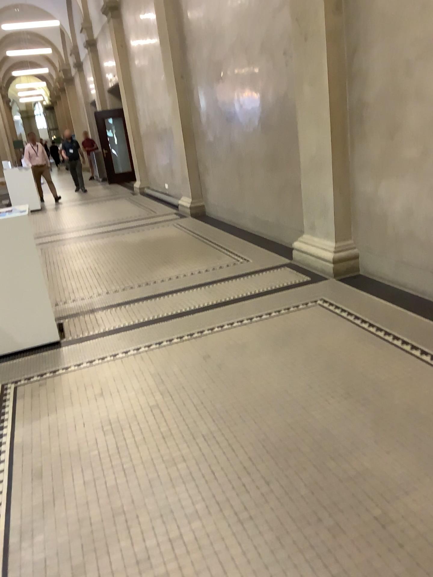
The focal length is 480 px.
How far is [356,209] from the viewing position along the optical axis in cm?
419

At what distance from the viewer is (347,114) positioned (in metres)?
3.96

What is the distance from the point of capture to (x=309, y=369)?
2822 mm

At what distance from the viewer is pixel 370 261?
163 inches

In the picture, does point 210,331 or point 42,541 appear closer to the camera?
point 42,541

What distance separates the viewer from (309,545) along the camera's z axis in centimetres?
168

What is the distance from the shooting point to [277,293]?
4.17 metres

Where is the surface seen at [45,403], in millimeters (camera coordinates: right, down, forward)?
(-1015, 688, 2834)

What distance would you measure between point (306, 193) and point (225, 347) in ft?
6.35

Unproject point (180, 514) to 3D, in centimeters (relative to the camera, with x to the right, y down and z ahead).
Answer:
(-15, 89, 189)

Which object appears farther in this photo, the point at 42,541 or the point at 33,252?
the point at 33,252

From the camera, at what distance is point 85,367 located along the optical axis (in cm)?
324

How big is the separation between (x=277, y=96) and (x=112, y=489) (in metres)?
3.88

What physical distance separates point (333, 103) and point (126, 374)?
2689 mm

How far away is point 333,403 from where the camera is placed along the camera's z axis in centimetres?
246

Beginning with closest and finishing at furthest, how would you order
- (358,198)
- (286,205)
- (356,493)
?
1. (356,493)
2. (358,198)
3. (286,205)

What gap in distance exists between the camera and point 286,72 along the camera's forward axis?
436 cm

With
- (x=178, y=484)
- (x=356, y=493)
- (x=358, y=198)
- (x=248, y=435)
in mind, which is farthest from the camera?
(x=358, y=198)

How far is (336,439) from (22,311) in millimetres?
2391

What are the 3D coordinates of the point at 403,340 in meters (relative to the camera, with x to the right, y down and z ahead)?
(1.17, 0.34, 3.02)

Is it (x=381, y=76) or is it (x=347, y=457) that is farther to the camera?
(x=381, y=76)

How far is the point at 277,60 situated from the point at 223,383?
3230 mm

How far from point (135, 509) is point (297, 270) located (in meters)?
3.18
